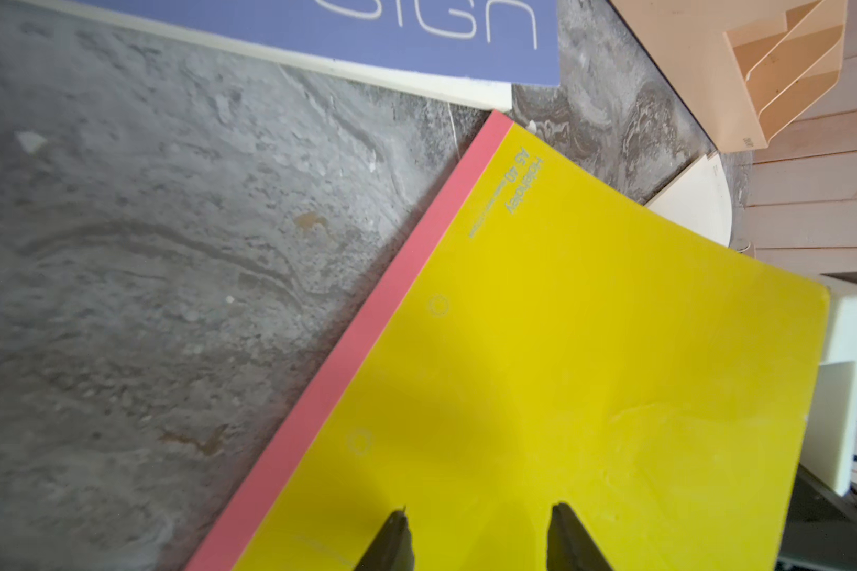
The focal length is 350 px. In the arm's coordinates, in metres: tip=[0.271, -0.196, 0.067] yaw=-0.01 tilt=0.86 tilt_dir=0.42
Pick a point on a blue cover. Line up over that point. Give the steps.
Blue cover: pixel (456, 37)
Spot straight below the gripper: (442, 494)
Error right in the image ≈ 0.030 m
Error up in the image ≈ 0.137 m
Image right, in the arm's axes = (cos(yaw), sin(yaw)) = (cos(-0.01), sin(-0.01)) = (1.000, -0.010)
Image up, in the arm's axes = (-sin(yaw), cos(yaw)) = (0.010, 1.000)
Move = error right * image right + error up * image up = 0.030 * (1.000, -0.010) + 0.137 * (0.010, 1.000) = (0.031, 0.137) m
Goal = tip + move = (0.271, -0.196) + (0.031, 0.137) = (0.302, -0.059) m
Length of the move = sqrt(0.031^2 + 0.137^2) = 0.140 m
Lined up before the move (within 0.02 m)? 0.140 >= 0.02, so no
